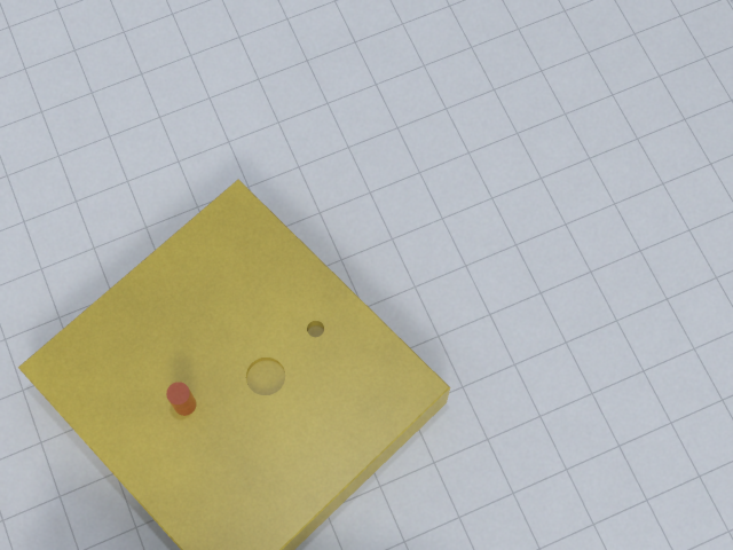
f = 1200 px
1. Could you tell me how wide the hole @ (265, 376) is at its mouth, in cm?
Approx. 1.3 centimetres
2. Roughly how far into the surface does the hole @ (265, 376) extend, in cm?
Approx. 0.3 centimetres
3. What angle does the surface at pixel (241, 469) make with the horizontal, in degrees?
Approx. 0°
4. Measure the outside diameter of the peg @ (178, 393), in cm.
Approx. 0.7 centimetres
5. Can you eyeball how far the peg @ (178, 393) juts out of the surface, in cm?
Approx. 1.5 centimetres
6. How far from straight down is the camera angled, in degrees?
Approx. 20°
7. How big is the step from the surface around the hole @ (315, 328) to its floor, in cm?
Approx. 0.5 centimetres
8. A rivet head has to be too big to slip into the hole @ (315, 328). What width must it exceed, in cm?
Approx. 0.6 centimetres
